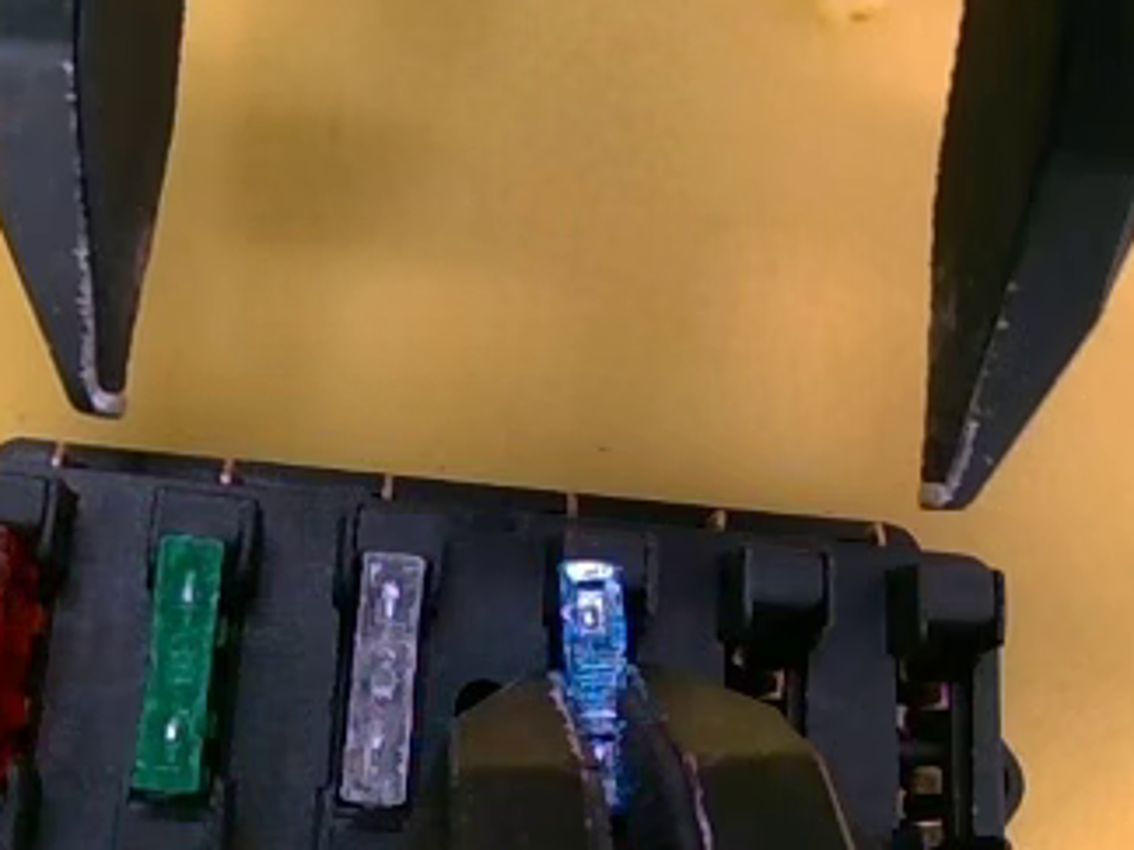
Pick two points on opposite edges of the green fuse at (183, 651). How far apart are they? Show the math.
Actual size ≈ 2.2 cm
Endpoints: (168, 799), (196, 535)
Apparent size = √((196 - 168)² + (799 - 535)²) = 265 px
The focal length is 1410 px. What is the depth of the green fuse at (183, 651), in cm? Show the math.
Depth = focal length × actual size / apparent size = 1410 × 2.2 / 265 = 11.7 cm
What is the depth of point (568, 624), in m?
0.114
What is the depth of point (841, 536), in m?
0.130
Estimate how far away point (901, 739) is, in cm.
12.3
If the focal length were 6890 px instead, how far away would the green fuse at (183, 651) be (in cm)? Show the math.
Depth = focal length × actual size / apparent size = 6890 × 2.2 / 265 = 57.2 cm
